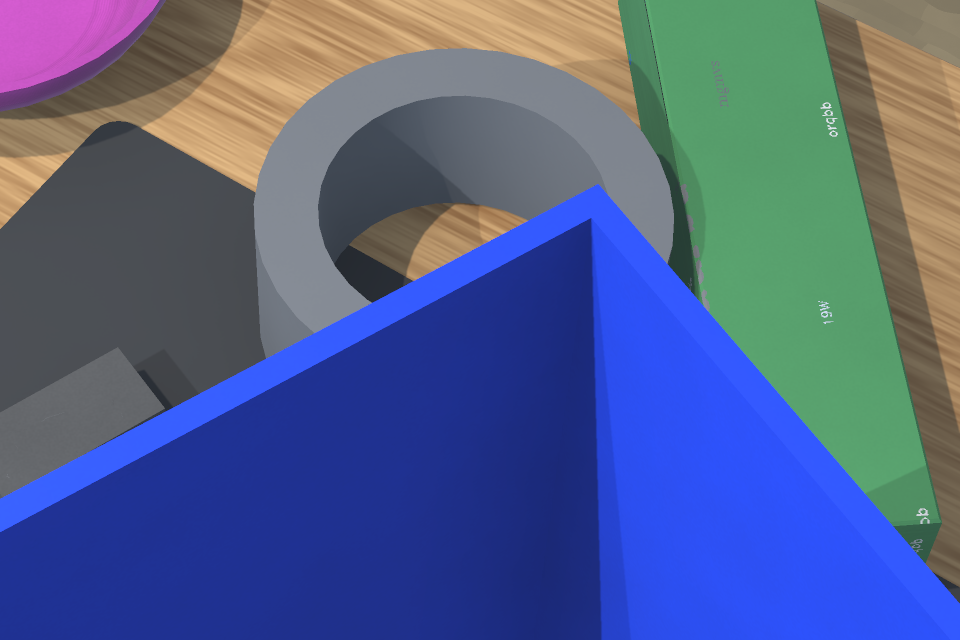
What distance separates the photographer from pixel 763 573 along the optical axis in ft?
1.429

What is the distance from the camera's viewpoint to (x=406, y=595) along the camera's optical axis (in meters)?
0.502

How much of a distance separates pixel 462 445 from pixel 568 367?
0.082 ft

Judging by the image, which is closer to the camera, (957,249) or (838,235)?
(838,235)

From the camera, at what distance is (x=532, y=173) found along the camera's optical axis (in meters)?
0.683

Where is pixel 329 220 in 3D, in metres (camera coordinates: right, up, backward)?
(-0.041, 0.027, -0.668)

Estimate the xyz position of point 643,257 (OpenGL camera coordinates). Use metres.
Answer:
(0.028, 0.011, -0.424)

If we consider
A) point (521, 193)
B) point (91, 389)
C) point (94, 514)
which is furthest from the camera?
point (521, 193)

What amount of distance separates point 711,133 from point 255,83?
141 millimetres

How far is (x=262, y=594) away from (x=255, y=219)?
0.192 meters

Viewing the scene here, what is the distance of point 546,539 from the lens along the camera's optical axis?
1.719 feet

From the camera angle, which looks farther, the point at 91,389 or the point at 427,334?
the point at 91,389

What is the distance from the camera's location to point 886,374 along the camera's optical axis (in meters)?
0.631

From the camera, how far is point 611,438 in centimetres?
46.7

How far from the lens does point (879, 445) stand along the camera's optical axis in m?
0.619

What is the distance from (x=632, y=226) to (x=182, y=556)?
0.097 m

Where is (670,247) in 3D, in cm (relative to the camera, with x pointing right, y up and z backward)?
(4.9, 1.9, -63.8)

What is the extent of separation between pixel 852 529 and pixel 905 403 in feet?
0.767

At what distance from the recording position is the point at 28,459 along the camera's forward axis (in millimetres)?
634

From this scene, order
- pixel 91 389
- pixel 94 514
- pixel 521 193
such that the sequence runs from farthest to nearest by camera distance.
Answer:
pixel 521 193, pixel 91 389, pixel 94 514

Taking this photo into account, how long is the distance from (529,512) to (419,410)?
0.233 feet

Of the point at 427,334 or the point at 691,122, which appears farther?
the point at 691,122

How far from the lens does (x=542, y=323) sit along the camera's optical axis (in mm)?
448
